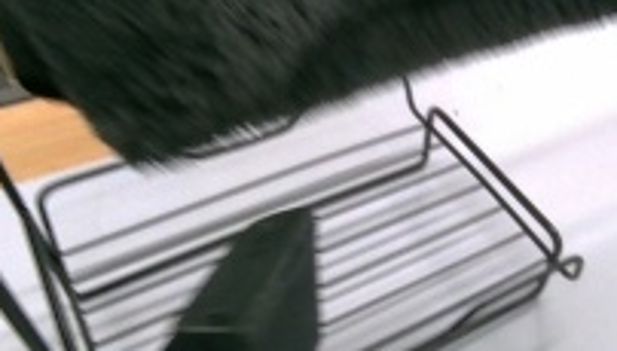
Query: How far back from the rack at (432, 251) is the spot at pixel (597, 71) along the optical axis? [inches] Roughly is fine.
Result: 4 in.
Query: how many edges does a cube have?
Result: A cube has 12 edges.
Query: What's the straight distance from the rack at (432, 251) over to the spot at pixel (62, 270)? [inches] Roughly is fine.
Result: Approximately 7 in.
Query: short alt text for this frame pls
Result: Black wire rack on white surface, wrist-cam view
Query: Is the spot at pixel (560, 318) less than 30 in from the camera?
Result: yes
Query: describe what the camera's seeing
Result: A black wire rack sits on a white surface, with a dark furry-looking shape across the top and a dark gripper-like part poking in from the bottom.
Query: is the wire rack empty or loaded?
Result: Looks empty
